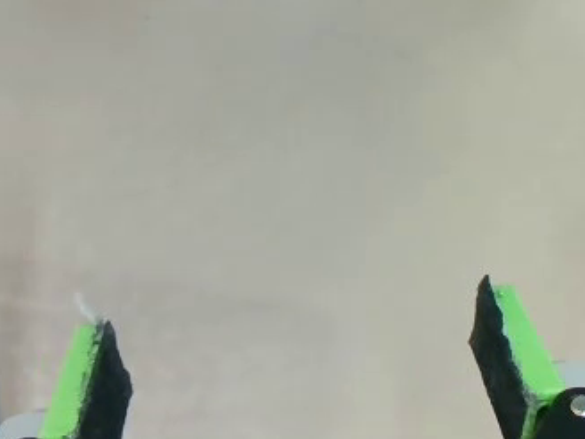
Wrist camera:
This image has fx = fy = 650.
(1) What's the depth of the point at x=207, y=277 in this frame in centimetres?
Solution: 29.0 centimeters
(2) If you stretched a string from the point at x=557, y=232 straight to the point at x=362, y=131, how long would it be in centimetres?
Solution: 10.5 centimeters
(3) Q: distance between the point at x=207, y=277 and the point at x=382, y=434 in centimetres?
Solution: 11.0 centimeters
(4) Can you measure the point at x=90, y=168 to the point at x=486, y=200 in centimetres?
Solution: 18.3 centimeters
